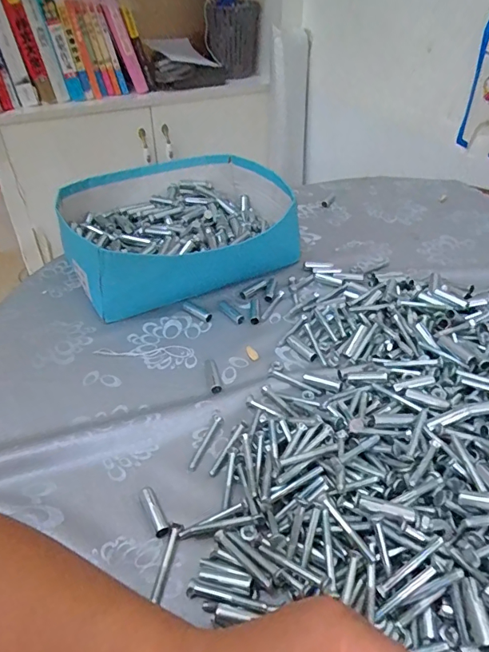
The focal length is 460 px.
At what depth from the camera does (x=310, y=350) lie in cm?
49.8

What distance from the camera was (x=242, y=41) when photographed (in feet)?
4.214

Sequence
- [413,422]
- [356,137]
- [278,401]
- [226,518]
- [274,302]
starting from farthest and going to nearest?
[356,137] > [274,302] > [278,401] > [413,422] > [226,518]

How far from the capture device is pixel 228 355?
1.625 feet

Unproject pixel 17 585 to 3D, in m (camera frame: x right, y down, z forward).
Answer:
(-0.126, 0.143, 0.254)

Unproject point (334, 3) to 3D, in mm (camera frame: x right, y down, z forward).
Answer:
(224, -803, 1143)

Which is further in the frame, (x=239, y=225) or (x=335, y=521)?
(x=239, y=225)

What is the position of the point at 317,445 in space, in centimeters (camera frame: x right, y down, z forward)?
(6.0, 9.8, 37.7)

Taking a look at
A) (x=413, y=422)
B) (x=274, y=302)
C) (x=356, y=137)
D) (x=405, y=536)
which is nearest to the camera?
(x=405, y=536)

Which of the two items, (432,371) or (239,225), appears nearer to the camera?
(432,371)

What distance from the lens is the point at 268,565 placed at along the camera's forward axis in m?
0.319

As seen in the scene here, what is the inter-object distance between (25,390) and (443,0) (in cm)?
98.5

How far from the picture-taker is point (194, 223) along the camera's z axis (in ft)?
1.973

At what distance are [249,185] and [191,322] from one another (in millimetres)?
289

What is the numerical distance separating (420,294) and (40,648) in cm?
47.7

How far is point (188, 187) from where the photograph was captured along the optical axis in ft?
2.325

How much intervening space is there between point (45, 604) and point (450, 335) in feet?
1.369

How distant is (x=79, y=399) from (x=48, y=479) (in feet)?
0.292

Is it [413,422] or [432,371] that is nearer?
[413,422]

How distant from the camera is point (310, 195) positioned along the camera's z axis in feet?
2.636

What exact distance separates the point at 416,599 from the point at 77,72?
1.214 m

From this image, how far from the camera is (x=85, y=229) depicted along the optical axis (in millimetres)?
597

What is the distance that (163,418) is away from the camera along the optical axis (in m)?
0.427
